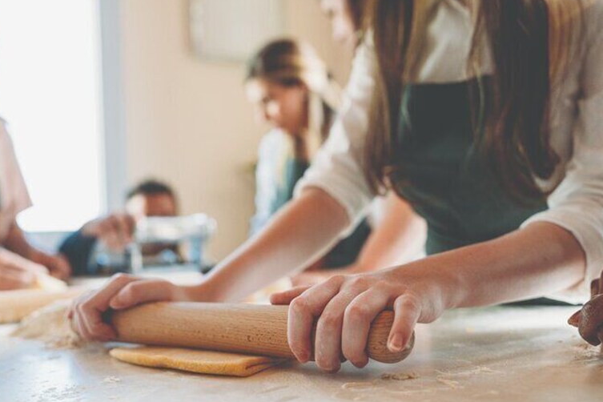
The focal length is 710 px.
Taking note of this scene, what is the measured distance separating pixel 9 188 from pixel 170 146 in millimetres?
1625

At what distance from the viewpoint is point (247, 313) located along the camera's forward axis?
2.34 ft

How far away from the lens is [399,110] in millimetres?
1058

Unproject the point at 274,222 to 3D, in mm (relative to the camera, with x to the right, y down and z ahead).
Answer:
(-41, 32, 1065)

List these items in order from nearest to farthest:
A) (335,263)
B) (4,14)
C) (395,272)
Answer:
(395,272) → (335,263) → (4,14)

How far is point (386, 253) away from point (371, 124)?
828 mm

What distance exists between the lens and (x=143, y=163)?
369cm

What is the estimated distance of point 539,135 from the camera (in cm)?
88

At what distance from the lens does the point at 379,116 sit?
1.07 metres

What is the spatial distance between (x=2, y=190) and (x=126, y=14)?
174 cm

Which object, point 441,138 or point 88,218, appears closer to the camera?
point 441,138

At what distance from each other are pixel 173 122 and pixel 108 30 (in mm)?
566

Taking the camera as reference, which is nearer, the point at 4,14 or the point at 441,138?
the point at 441,138

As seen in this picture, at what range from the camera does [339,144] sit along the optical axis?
1158 millimetres

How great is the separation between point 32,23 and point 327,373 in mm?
3136

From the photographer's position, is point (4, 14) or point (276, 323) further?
point (4, 14)

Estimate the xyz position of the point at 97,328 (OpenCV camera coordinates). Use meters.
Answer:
(-0.24, 0.15, 0.82)

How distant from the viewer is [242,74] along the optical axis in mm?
4018

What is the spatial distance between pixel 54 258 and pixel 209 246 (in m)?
1.88

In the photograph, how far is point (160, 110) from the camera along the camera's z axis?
3.74 metres

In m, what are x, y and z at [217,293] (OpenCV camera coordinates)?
(-0.11, 0.12, 0.95)

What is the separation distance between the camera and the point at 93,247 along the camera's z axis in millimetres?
2166

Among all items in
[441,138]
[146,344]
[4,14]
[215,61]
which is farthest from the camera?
[215,61]
